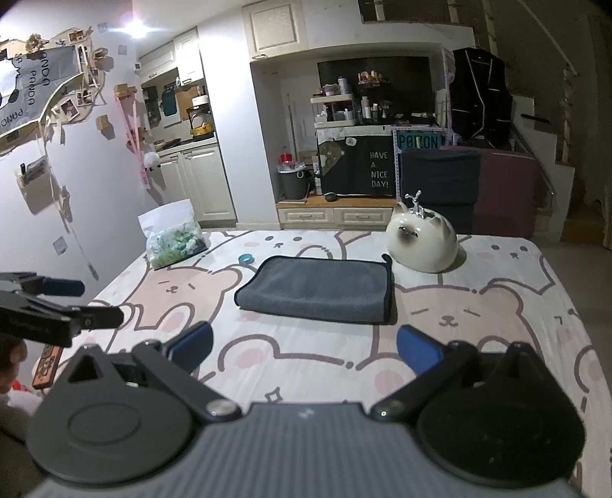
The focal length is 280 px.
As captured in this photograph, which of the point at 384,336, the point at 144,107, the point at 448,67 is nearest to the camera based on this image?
the point at 384,336

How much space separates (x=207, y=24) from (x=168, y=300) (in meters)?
2.345

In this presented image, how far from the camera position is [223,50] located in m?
1.772

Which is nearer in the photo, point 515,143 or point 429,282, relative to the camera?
point 429,282

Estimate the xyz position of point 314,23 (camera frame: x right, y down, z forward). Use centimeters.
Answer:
(6.0, -168.8, 151.2)

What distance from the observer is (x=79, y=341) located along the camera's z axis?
0.506m

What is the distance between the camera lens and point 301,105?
7.753 ft

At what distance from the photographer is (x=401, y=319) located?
0.480 meters

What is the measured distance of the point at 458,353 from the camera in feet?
0.258

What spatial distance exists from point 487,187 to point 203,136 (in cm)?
237.9

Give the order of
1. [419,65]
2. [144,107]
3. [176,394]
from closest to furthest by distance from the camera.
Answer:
1. [176,394]
2. [144,107]
3. [419,65]

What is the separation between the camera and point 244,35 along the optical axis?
1665 mm

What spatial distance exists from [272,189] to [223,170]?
1.656ft

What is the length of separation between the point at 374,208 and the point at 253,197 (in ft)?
3.536

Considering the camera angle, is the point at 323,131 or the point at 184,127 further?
the point at 184,127

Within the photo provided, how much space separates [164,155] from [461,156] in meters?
2.657

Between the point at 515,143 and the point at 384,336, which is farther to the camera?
the point at 515,143

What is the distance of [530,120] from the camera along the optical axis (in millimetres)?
1403

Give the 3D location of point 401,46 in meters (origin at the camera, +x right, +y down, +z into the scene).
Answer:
(0.701, -1.573, 1.570)

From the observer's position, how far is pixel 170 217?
30.26 inches

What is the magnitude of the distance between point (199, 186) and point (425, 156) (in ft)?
7.203

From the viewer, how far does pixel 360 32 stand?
1484mm

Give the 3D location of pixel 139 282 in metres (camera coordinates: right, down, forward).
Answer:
(-0.473, 0.064, 0.708)
